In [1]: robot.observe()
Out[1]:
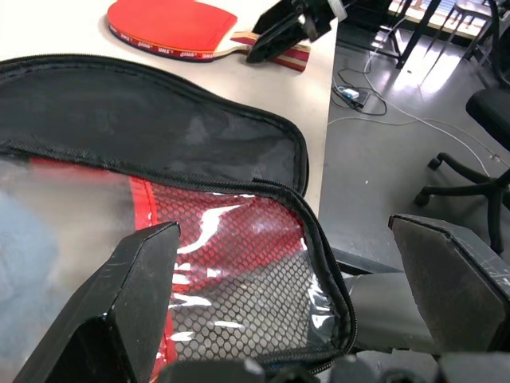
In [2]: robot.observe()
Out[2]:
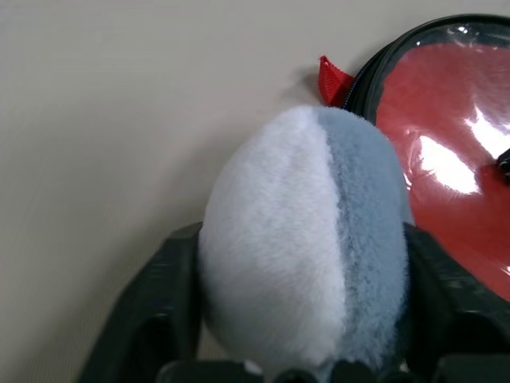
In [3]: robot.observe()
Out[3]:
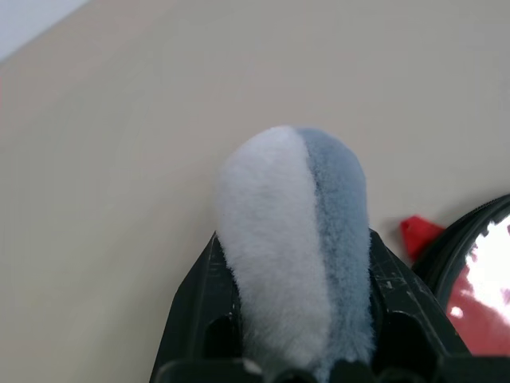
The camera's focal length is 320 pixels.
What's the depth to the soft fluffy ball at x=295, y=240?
6.5 cm
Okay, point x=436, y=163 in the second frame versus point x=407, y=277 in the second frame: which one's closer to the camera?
point x=407, y=277 in the second frame
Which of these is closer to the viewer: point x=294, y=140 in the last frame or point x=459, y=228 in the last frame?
point x=294, y=140 in the last frame
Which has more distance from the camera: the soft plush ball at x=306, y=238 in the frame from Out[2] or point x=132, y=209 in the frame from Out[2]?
point x=132, y=209 in the frame from Out[2]
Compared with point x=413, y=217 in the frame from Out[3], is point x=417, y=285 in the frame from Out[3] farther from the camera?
no
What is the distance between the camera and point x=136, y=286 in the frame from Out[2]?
6.7 cm
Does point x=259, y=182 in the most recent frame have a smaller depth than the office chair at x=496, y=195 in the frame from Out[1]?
yes
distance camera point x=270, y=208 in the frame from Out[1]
20.9 cm
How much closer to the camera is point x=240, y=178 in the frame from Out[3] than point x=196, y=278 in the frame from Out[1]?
8.2 cm
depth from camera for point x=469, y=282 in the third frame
14.6 cm
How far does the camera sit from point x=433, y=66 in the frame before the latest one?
16.5 cm
